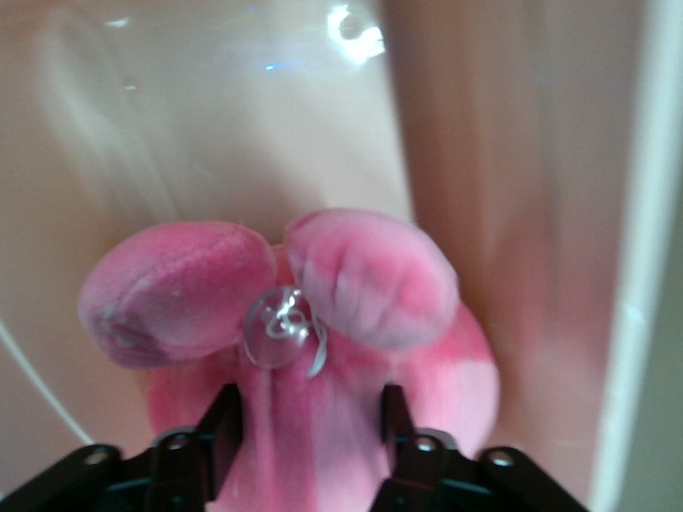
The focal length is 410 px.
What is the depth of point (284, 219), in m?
0.26
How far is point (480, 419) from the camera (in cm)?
17.6
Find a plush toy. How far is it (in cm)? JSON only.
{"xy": [362, 277], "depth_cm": 14.0}
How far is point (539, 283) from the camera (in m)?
0.28
